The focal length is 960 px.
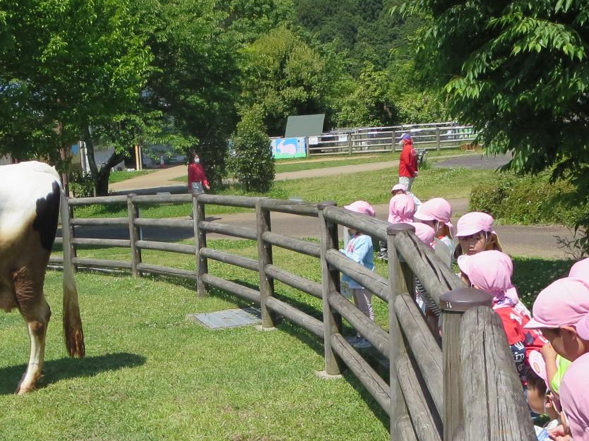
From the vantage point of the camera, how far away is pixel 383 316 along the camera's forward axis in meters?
8.75

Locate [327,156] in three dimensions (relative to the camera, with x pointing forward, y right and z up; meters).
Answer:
(50.53, 1.63, 3.28)

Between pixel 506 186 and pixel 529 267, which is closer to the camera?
pixel 529 267

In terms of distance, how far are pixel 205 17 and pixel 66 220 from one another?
2487cm

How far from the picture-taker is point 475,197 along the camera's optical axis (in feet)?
68.6

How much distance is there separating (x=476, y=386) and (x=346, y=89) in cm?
6748

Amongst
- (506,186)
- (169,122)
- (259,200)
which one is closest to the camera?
(259,200)

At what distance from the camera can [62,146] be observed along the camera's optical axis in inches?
931

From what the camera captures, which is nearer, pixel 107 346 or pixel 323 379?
pixel 323 379

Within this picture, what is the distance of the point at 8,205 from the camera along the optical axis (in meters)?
7.86

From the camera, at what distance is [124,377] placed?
26.2ft

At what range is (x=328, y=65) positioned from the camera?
6896 cm

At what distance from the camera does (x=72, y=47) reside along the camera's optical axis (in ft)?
66.5

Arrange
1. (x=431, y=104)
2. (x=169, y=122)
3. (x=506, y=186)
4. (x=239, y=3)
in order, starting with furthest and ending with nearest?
1. (x=239, y=3)
2. (x=169, y=122)
3. (x=506, y=186)
4. (x=431, y=104)

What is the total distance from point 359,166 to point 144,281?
2786cm

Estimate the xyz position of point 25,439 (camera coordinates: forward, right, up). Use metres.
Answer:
(6.35, -1.85, -1.51)

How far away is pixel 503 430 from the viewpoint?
2190 mm

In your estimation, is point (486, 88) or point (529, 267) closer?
point (486, 88)

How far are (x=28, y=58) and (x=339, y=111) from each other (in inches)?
1898

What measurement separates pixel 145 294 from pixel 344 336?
4.66 metres

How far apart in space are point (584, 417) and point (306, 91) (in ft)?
203

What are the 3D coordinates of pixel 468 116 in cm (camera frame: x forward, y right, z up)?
(1052, 183, 109)

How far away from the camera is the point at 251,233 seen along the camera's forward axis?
9702 millimetres
